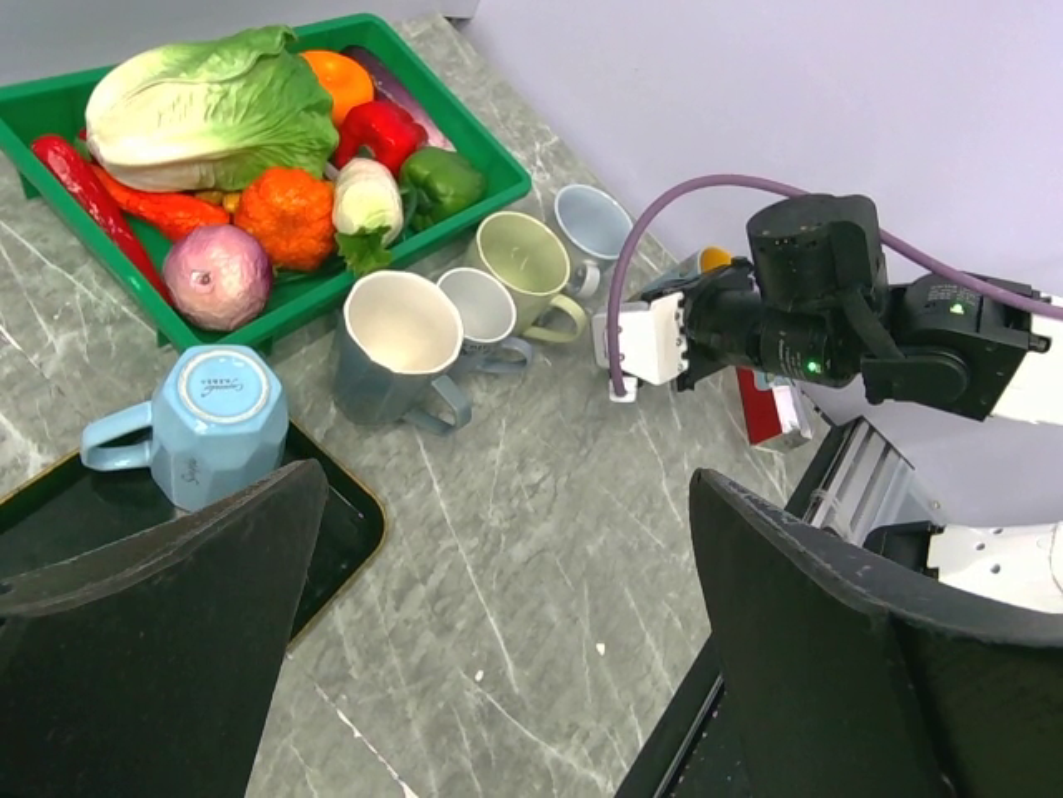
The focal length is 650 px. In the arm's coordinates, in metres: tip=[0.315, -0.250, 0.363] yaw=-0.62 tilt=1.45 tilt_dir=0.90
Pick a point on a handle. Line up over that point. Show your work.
Handle: pixel (120, 458)
Where the gripper would land: (297, 686)
Offset right in the image ≈ -0.136 m
Offset up in the image ≈ 0.119 m
Image right, in the arm's axes = (cos(yaw), sin(yaw)) = (cos(-0.62), sin(-0.62)) = (0.814, -0.581)
Image up, in the arm's axes = (-sin(yaw), cos(yaw)) = (0.581, 0.814)
Move = offset right × image right + offset up × image up = -0.136 × (0.814, -0.581) + 0.119 × (0.581, 0.814) = (-0.042, 0.176) m
Goal = tip + move = (0.315, -0.250) + (-0.042, 0.176) = (0.273, -0.074) m
Length of the move = √((-0.042)² + 0.176²) = 0.181 m
Lined up to begin with (within 0.02 m)? 0.181 ≥ 0.02, so no
